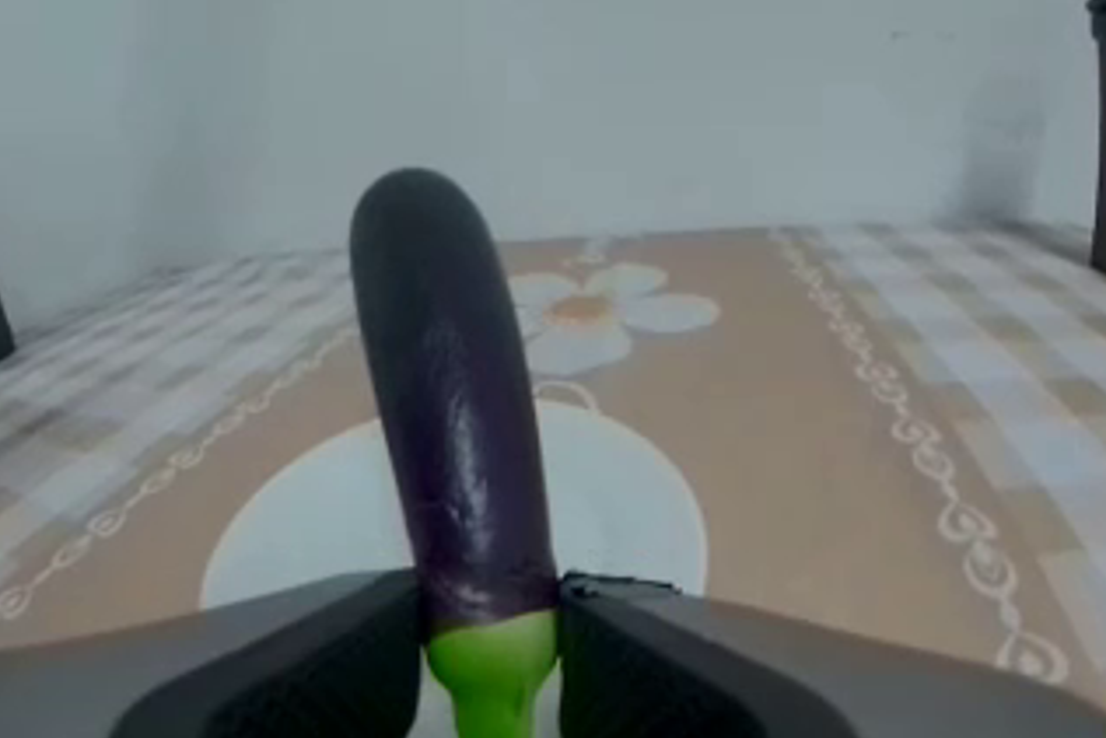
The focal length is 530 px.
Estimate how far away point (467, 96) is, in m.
0.526
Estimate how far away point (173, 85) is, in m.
0.633
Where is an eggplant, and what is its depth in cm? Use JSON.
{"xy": [449, 369], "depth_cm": 10.6}
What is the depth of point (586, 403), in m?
0.247
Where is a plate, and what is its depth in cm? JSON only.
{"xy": [285, 519], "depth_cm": 18.2}
